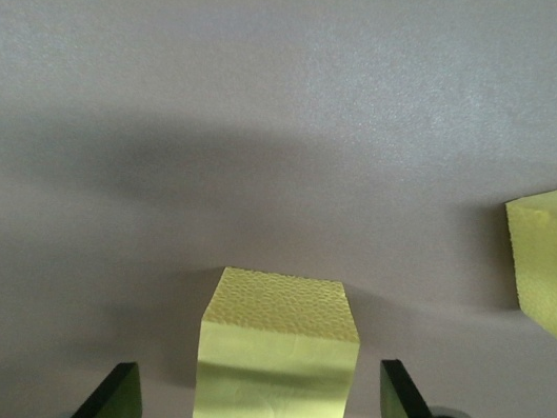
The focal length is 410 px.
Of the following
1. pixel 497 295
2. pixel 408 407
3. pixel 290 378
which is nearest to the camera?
pixel 408 407

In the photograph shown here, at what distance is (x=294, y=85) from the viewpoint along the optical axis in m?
0.187

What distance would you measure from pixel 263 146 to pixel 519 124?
0.388ft

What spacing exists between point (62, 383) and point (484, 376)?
229 millimetres

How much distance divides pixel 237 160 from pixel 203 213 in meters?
0.031

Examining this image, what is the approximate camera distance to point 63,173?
0.202 metres

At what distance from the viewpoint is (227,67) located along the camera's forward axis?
0.187 metres

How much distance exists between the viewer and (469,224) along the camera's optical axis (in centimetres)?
19.4

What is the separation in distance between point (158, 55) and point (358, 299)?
151 millimetres

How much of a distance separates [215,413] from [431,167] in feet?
0.465

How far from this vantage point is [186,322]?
213 millimetres

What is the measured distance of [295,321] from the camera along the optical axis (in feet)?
0.525

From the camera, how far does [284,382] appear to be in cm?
15.1

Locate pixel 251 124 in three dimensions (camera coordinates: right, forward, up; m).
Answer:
(-0.013, 0.192, 0.039)

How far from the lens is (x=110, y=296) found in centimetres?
21.3

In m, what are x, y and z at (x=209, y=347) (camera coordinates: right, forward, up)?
(-0.026, 0.152, -0.052)

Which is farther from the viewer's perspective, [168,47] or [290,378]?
[168,47]

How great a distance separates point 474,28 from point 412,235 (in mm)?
96

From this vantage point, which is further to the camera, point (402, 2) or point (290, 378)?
point (402, 2)

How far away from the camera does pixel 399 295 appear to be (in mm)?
203

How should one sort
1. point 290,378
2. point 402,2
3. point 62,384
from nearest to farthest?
point 290,378 < point 402,2 < point 62,384

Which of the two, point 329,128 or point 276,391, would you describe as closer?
point 276,391

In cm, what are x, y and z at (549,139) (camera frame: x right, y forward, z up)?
(12.5, 18.4, 3.2)
